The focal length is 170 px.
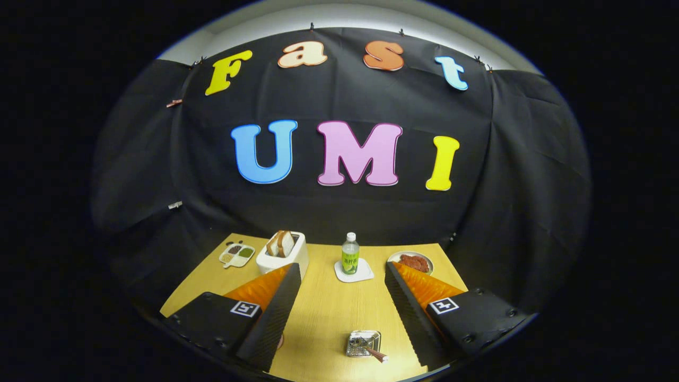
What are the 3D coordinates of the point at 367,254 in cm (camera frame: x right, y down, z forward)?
(11.0, 29.8, 76.0)

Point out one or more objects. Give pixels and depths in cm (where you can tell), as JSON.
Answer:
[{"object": "small shiny metal holder", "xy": [361, 339]}, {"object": "wooden table", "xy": [329, 318], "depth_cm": 41.5}, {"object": "white toaster", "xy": [283, 254], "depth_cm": 52.1}, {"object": "small divided dish", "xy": [236, 254], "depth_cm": 68.8}, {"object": "green-labelled bottle", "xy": [349, 254], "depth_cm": 56.1}]

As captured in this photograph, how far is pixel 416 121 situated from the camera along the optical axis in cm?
73.0

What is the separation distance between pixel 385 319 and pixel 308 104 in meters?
1.006

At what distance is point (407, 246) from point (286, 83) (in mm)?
1111

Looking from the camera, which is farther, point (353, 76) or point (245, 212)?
point (245, 212)

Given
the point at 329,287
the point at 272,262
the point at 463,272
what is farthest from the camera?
the point at 463,272

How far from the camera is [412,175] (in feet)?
2.733

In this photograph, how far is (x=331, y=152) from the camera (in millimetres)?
763

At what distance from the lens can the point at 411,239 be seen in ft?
3.264

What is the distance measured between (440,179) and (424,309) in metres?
0.944

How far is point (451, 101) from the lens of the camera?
2.262 feet

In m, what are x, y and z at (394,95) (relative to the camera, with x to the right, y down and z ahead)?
(0.246, -0.568, 0.679)

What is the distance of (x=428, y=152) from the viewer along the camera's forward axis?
793mm

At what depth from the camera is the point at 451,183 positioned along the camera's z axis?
87.6cm

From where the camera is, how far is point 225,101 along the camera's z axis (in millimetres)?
628

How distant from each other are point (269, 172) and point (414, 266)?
2.657 feet

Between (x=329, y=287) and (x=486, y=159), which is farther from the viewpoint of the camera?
(x=486, y=159)
